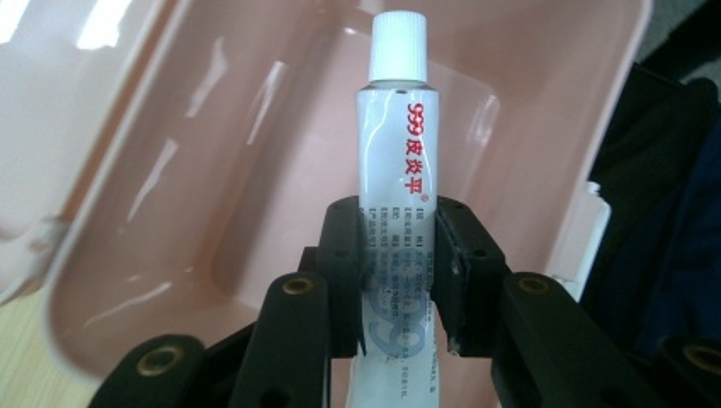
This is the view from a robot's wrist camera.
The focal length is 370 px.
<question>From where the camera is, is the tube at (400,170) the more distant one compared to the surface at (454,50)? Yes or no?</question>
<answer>no</answer>
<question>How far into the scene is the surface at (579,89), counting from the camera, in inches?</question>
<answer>6.4 in</answer>
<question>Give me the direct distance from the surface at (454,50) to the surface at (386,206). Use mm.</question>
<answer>187 mm</answer>
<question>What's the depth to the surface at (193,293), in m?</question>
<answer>0.223 m</answer>
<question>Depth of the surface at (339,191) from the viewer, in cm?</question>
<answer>25.3 cm</answer>
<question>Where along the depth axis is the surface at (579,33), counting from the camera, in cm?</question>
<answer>16.8 cm</answer>
